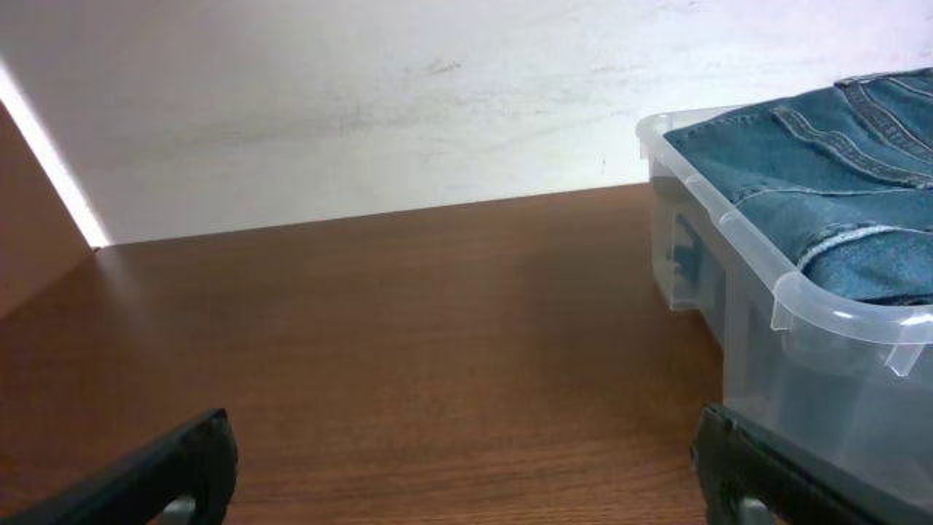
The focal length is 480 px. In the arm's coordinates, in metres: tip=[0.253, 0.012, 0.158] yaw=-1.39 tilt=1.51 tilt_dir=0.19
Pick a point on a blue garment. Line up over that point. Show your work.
Blue garment: pixel (814, 158)
Going straight down, the gripper lands: below the picture
Gap right in the picture ≈ 0.206 m
Gap up in the picture ≈ 0.211 m
Picture right, in the arm's axes = (cos(yaw), sin(yaw)) = (cos(-1.39), sin(-1.39)) = (0.180, -0.984)
Picture up, in the arm's axes = (-sin(yaw), cos(yaw)) = (0.984, 0.180)
Move = gap right × picture right + gap up × picture up = 0.206 × (0.180, -0.984) + 0.211 × (0.984, 0.180) = (0.245, -0.165) m
Target = tip + move = (0.253, 0.012) + (0.245, -0.165) = (0.498, -0.153) m
Distance to move = √(0.245² + (-0.165)²) = 0.295 m
Lined up before moving (within 0.02 m)? 0.295 ≥ 0.02, so no
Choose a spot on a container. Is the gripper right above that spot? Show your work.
Container: pixel (827, 374)
Going straight down, the gripper lands: below the picture
Gap right in the picture ≈ 0.136 m
Gap up in the picture ≈ 0.075 m
Picture right, in the arm's axes = (cos(yaw), sin(yaw)) = (cos(-1.39), sin(-1.39)) = (0.180, -0.984)
Picture up, in the arm's axes = (-sin(yaw), cos(yaw)) = (0.984, 0.180)
Move = gap right × picture right + gap up × picture up = 0.136 × (0.180, -0.984) + 0.075 × (0.984, 0.180) = (0.098, -0.120) m
Target = tip + move = (0.253, 0.012) + (0.098, -0.120) = (0.351, -0.108) m
Distance to move = √(0.098² + (-0.120)²) = 0.155 m
Lined up (within 0.02 m)? 0.155 ≥ 0.02, so no
